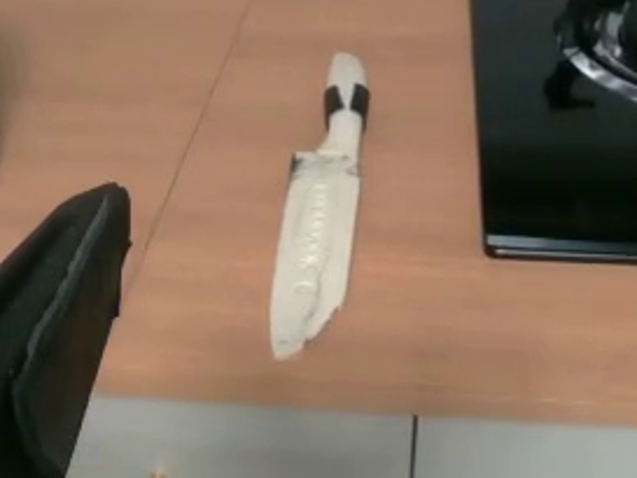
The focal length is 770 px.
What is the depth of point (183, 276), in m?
0.42
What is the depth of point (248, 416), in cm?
36.8
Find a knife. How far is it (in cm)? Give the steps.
Position in the image: (313, 255)
Endpoints: (287, 202), (356, 212)
Apparent span = sqrt((356 - 287)^2 + (212 - 202)^2) = 70 px
Physical span: about 4.1 cm
Distance from the camera = focal length * physical span / apparent span = 770 * 4.1 / 70 = 45.1 cm
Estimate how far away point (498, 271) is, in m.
0.42
